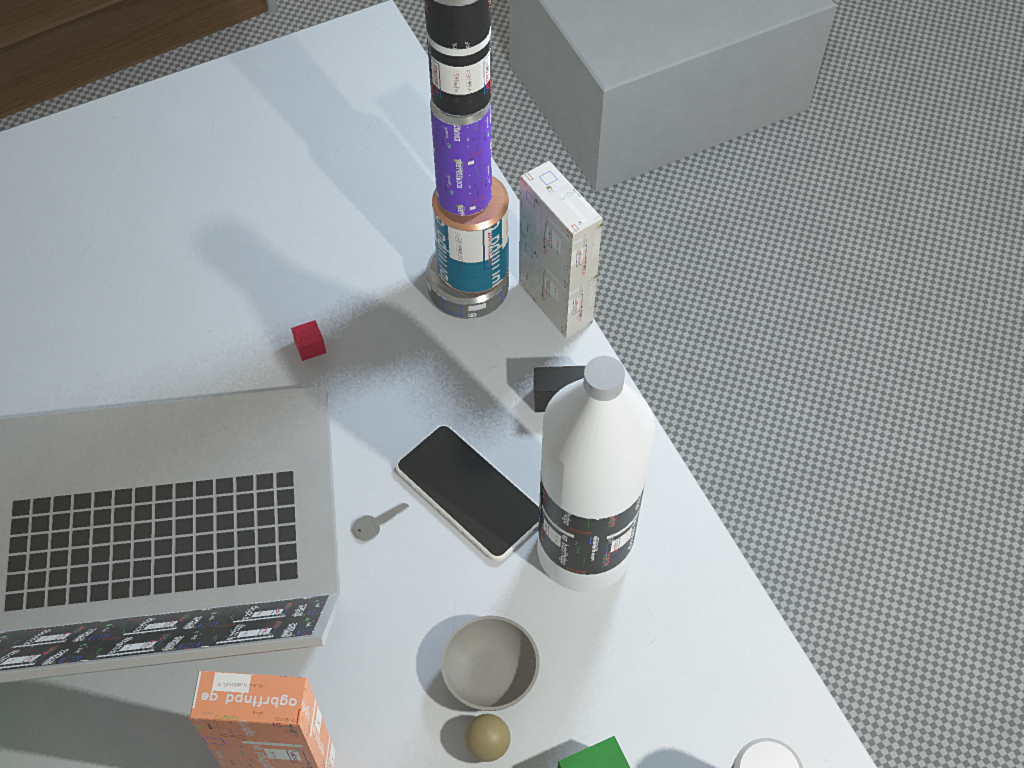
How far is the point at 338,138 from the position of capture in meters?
1.518

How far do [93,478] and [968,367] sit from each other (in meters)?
1.458

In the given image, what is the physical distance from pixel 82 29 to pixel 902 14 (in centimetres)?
157.5

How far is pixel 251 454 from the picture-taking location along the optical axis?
129.4 cm

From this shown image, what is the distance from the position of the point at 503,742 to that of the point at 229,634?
0.249 m

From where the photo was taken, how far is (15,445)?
1.299m

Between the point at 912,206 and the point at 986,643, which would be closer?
the point at 986,643

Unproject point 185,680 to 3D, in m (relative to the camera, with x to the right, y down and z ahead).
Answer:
(-0.289, 0.262, 1.190)

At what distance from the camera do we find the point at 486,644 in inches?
47.30

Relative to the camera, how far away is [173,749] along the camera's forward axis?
1.158 metres

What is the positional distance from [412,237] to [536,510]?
1.160 ft

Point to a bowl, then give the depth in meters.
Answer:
[490,663], 1.194 meters

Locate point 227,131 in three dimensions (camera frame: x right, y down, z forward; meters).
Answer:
(-0.322, -0.286, 1.523)

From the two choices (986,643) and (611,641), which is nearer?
(611,641)

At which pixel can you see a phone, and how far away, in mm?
(470, 492), 1277 mm

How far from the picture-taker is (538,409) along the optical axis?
132.7 centimetres

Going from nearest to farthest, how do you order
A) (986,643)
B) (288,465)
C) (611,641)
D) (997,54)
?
(611,641), (288,465), (986,643), (997,54)

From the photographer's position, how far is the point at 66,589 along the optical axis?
122.1cm

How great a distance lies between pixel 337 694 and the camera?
46.58 inches
